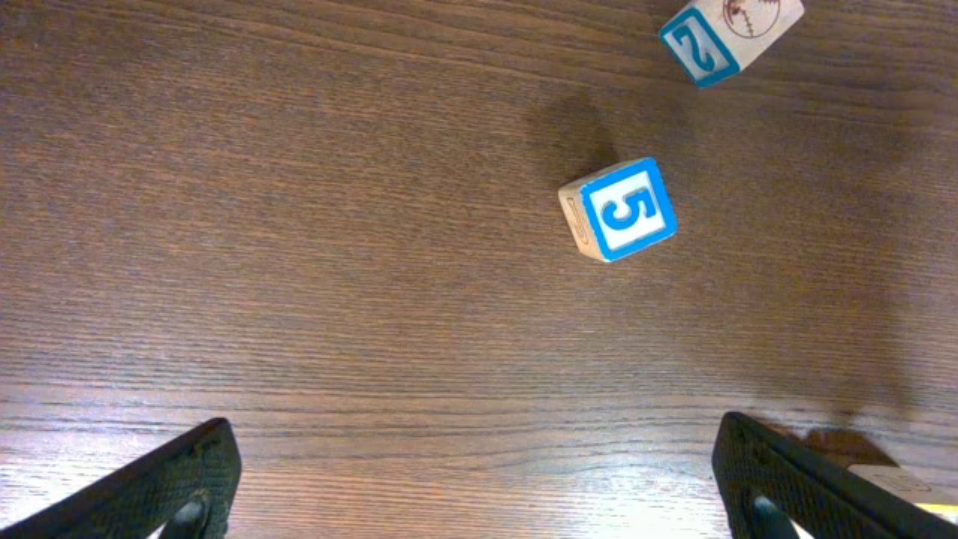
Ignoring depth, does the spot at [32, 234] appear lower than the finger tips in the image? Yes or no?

No.

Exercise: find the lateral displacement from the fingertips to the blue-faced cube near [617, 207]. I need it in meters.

Right: 0.050 meters.

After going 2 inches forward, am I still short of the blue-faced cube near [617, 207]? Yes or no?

Yes.

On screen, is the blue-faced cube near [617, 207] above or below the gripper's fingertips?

Above.

